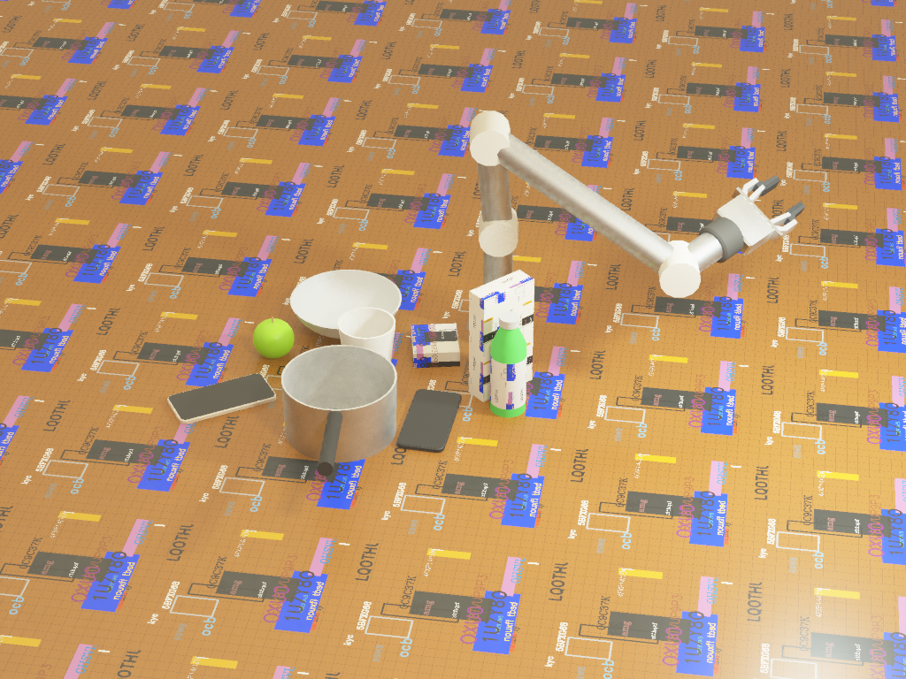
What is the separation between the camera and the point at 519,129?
12.763 feet

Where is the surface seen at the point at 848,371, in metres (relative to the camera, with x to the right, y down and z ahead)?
(0.614, 0.050, 3.221)

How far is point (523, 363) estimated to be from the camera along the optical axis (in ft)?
10.097

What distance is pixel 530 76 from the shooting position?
13.371ft

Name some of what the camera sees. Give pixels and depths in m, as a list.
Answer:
- box (434, 346): 3.230 m
- bowl (341, 296): 3.378 m

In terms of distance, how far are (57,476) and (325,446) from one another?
0.419 m

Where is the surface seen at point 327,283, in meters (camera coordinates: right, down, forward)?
(-0.204, -0.091, 3.377)

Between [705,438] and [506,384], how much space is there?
0.306 m

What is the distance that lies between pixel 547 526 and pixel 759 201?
3.290 feet

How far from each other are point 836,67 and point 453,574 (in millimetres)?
1726

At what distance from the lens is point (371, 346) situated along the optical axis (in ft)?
10.222

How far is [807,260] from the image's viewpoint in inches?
137.71

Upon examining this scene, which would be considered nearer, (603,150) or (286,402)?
(286,402)

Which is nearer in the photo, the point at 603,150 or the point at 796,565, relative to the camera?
the point at 796,565

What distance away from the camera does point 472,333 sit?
10.192 feet

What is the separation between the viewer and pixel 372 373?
3.118 m

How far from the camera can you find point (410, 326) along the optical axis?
3.277 m

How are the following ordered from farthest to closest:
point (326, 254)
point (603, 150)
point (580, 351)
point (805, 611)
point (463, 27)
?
point (463, 27), point (603, 150), point (326, 254), point (580, 351), point (805, 611)
